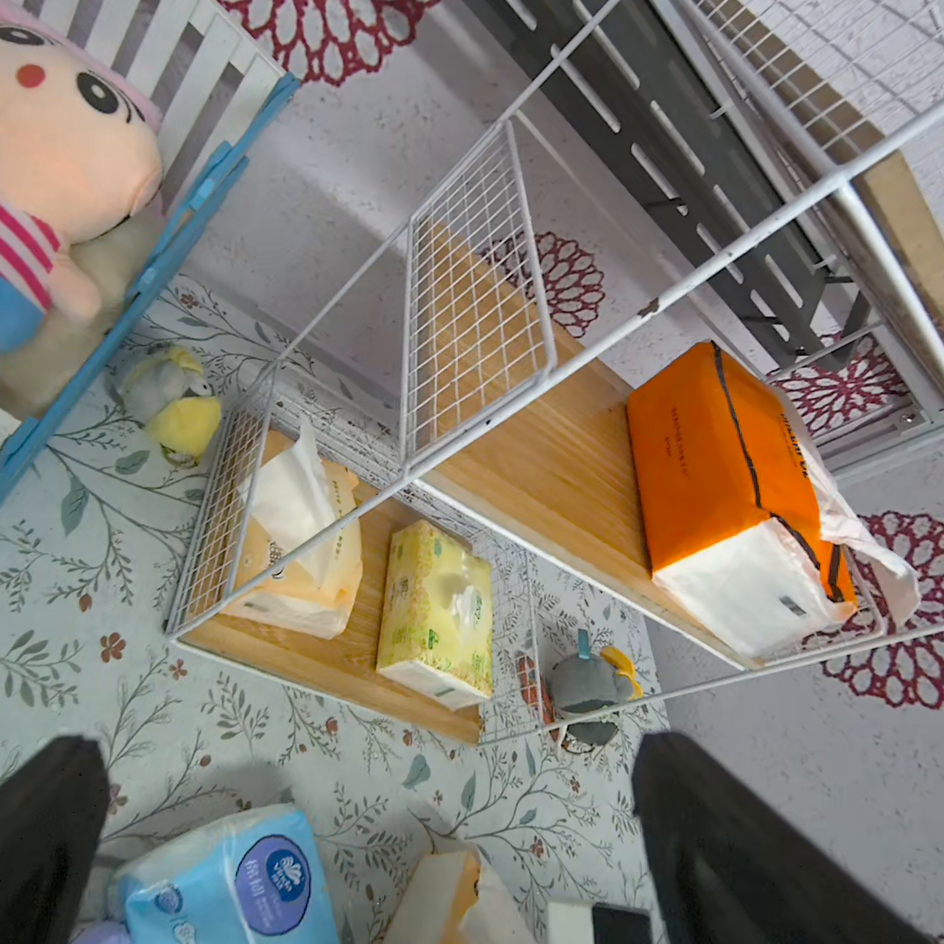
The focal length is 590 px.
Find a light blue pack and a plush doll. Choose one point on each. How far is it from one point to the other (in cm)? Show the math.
Light blue pack: at (224, 895), depth ≈ 32.0 cm
Plush doll: at (48, 166), depth ≈ 30.4 cm
Offset across the image ≈ 37.3 cm
Depth offset = 32.0 - 30.4 = 1.6 cm
Straight-line distance = √(offset across the image² + depth offset²) = √(37.3² + 1.6²) = 37.3 cm
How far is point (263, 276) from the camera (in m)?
0.620
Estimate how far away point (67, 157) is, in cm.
30.7
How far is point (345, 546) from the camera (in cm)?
42.9
